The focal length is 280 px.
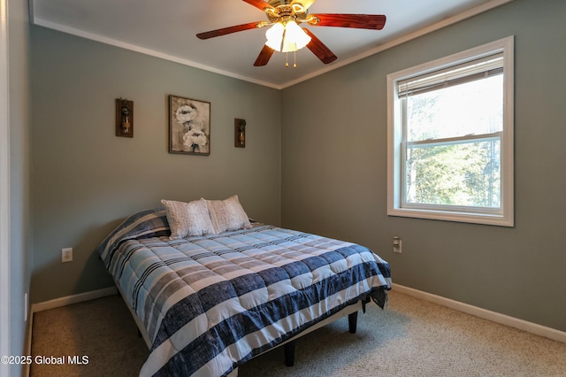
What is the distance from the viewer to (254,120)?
380cm

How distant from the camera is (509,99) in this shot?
211cm

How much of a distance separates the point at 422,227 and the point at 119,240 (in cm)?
271

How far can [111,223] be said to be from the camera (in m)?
2.75

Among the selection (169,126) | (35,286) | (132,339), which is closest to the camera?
(132,339)

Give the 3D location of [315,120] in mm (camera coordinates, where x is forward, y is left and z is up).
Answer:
(3588, -414, 868)

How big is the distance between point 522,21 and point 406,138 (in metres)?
1.18

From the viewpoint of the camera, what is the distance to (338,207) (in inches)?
132

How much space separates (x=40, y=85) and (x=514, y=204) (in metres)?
3.95

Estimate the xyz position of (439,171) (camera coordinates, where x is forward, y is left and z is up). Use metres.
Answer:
(2.62, -1.47, 0.16)

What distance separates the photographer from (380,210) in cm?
293

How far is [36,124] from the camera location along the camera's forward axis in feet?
7.77

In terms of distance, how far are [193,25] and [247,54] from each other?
702 mm

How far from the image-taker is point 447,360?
5.68 ft

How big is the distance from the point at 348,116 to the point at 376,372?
2.47m

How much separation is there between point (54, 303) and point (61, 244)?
521 millimetres

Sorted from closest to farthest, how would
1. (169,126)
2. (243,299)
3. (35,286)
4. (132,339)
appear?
(243,299)
(132,339)
(35,286)
(169,126)

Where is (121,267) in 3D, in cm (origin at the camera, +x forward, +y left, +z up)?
(204, 118, -58)

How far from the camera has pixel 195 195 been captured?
3.28 meters

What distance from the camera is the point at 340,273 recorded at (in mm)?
1819

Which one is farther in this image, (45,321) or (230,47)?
(230,47)

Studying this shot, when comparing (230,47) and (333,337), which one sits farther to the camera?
(230,47)

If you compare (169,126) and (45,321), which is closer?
(45,321)
